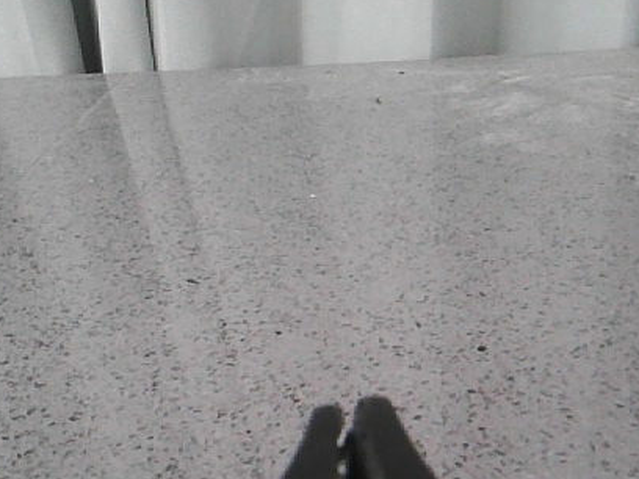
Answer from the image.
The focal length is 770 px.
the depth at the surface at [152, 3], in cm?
62.9 centimetres
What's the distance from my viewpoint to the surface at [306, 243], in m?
0.352 metres
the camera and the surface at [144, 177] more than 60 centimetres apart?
no
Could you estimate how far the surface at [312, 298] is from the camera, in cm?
30.7 centimetres
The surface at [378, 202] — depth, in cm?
38.8 centimetres
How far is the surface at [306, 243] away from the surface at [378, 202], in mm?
55 millimetres
